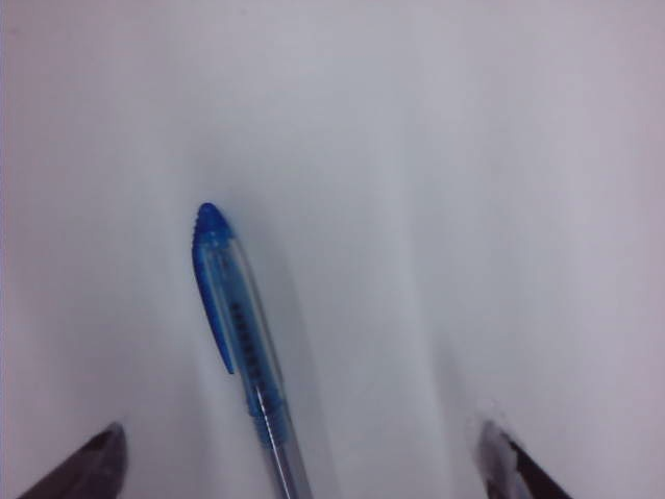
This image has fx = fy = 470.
So is the point at (519, 195) further from the camera than 30 centimetres, would you say? Reply YES or NO.
NO
Is the camera more than 7 centimetres away from the point at (467, 402)? Reply YES or NO.
YES
Please report the distance between the lens and the point at (396, 203). (in cm) Digits only.
15.6
Please tell me the depth of the point at (594, 415) as seen from the camera. (in cm) Digits only.
16.9
